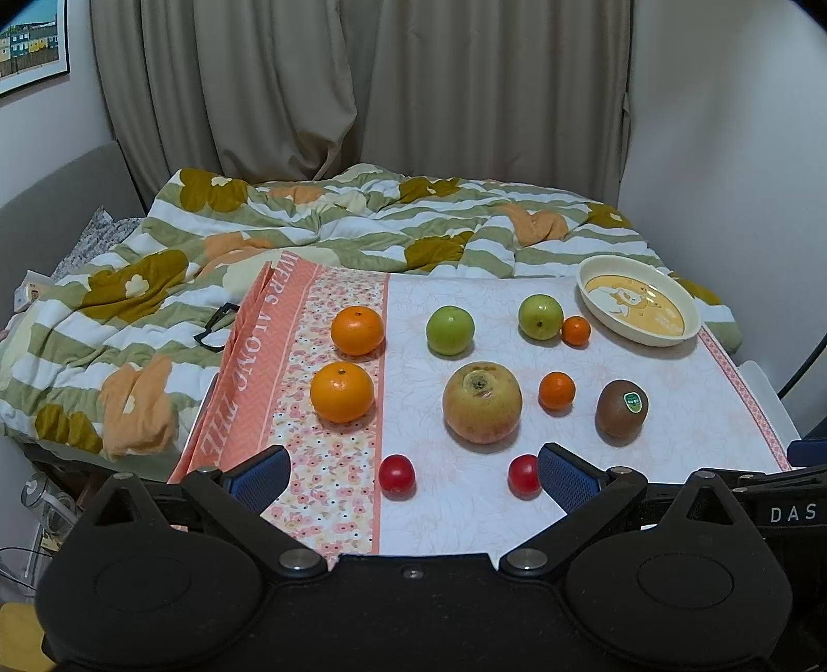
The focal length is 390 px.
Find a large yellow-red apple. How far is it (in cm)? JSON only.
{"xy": [482, 402], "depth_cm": 31.3}
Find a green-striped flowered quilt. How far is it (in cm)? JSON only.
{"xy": [259, 243], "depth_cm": 95.5}
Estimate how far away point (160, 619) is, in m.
0.04
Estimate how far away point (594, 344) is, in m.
0.44
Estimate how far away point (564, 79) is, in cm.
116.9
